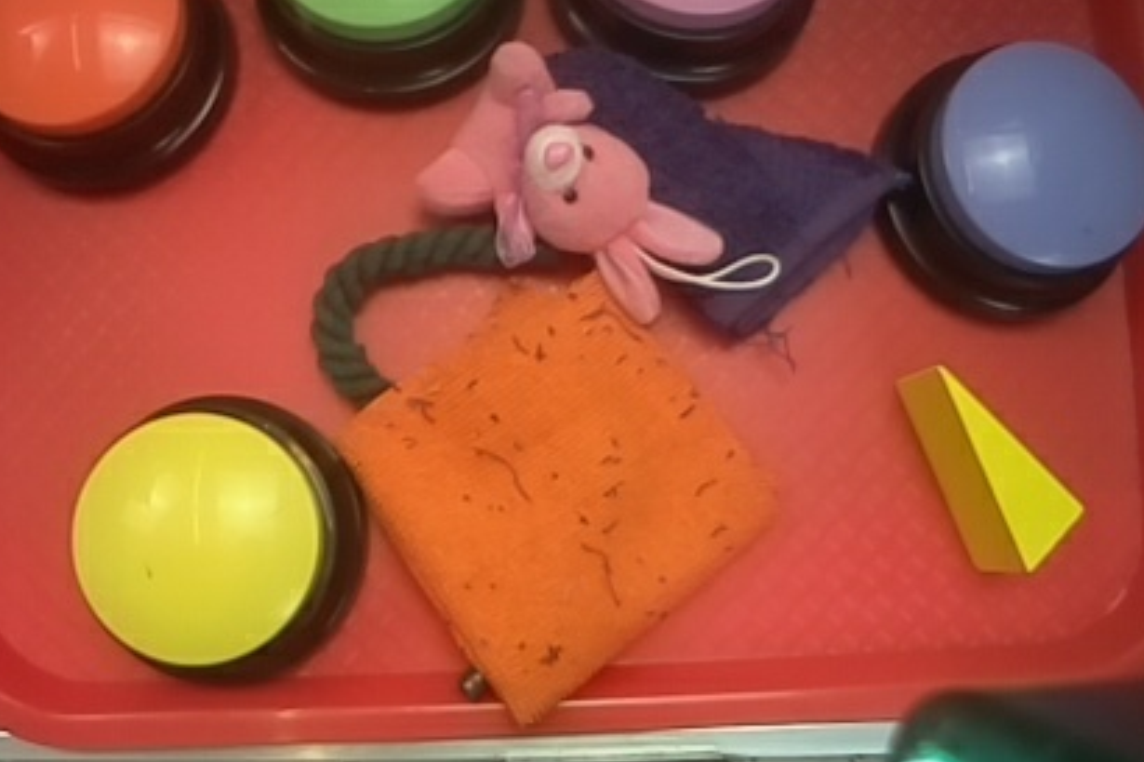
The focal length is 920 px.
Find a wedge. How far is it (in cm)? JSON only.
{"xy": [986, 467], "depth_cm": 26.4}
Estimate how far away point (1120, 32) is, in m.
0.290
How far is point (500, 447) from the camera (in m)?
0.268
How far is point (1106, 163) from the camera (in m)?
0.260
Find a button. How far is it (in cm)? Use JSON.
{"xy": [207, 537], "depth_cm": 25.6}
